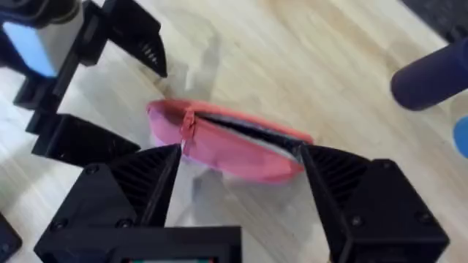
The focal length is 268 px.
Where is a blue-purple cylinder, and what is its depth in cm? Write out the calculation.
Location: (431, 73)
Opposite edges: (425, 57), (445, 98)
Size in the image = sqrt((445 - 425)^2 + (98 - 57)^2) = 46 px
Physical size: about 6.5 cm
Distance = focal length * physical size / size in the image = 268 * 6.5 / 46 = 37.9 cm
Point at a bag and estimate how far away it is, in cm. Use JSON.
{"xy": [227, 147], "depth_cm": 33.5}
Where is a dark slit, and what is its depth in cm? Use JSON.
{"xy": [248, 129], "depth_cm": 32.9}
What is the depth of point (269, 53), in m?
0.442
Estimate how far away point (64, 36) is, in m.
0.200
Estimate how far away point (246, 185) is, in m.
0.404
